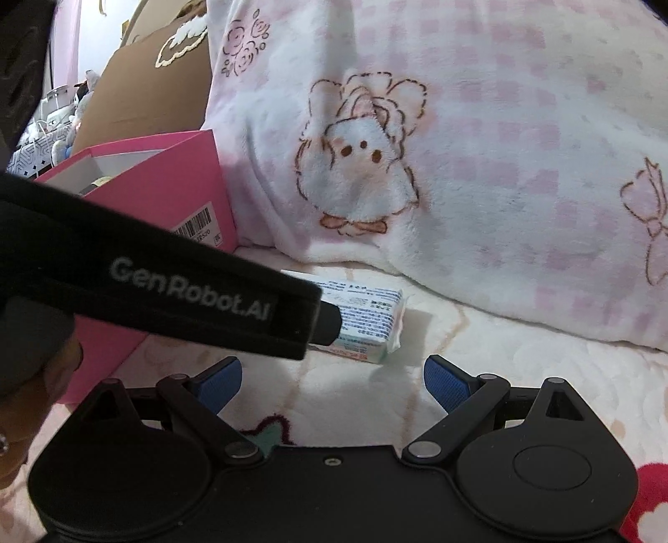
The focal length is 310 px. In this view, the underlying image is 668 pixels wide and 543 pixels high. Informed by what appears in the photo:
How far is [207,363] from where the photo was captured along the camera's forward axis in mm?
165

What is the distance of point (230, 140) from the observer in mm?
212

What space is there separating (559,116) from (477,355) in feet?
0.482

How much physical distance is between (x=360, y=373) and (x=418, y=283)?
0.236 feet

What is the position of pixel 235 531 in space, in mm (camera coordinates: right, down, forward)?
(-15, 38, 36)

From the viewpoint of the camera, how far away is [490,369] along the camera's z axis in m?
0.143

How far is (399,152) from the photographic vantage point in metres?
0.171

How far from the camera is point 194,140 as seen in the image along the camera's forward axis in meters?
0.175

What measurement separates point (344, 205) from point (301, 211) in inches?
1.23

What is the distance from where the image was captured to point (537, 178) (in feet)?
0.449

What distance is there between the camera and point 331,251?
213 millimetres

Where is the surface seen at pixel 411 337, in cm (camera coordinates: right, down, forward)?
(4.3, 2.6, 16.4)

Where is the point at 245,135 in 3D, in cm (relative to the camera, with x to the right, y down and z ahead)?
(-6.5, -11.6, 20.7)

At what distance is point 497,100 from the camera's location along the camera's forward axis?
14.1 cm

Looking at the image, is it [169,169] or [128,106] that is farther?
[128,106]

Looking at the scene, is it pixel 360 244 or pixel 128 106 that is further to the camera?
pixel 128 106

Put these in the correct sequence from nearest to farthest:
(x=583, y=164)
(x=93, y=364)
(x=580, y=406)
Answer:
1. (x=580, y=406)
2. (x=583, y=164)
3. (x=93, y=364)

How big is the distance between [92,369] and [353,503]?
0.608 feet

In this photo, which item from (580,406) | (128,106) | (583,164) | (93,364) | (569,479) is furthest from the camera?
(128,106)

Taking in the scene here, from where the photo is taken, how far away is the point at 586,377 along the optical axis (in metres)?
0.126

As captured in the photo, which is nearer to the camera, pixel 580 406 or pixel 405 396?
pixel 580 406

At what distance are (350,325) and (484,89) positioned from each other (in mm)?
161

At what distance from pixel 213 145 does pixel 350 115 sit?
9.6cm
